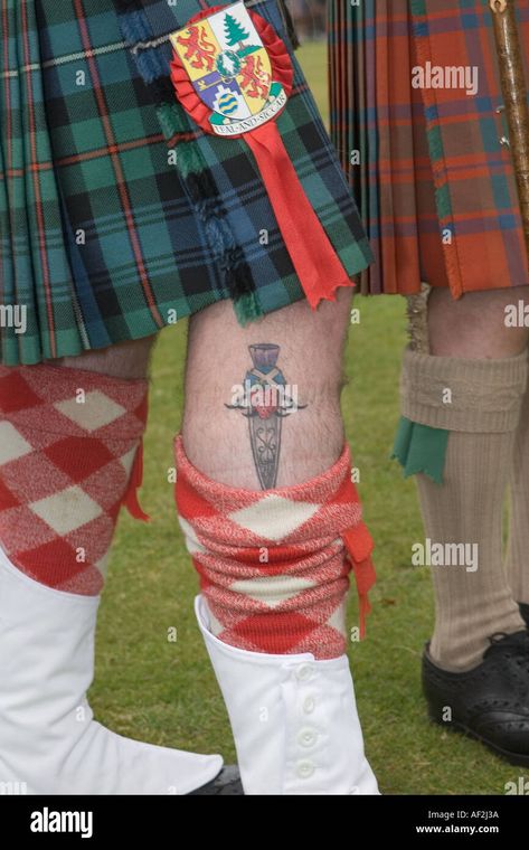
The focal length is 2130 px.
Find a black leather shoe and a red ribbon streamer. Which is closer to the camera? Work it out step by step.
Black leather shoe: pixel (223, 784), depth ≈ 183.1 cm
Red ribbon streamer: pixel (276, 173), depth ≈ 150.0 cm
Depths: 150.0 < 183.1
Closer: red ribbon streamer
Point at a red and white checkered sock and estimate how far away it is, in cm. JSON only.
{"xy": [276, 558], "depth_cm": 150.0}
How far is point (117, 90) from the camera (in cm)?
154.9
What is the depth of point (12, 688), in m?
1.702
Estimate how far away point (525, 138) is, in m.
1.631
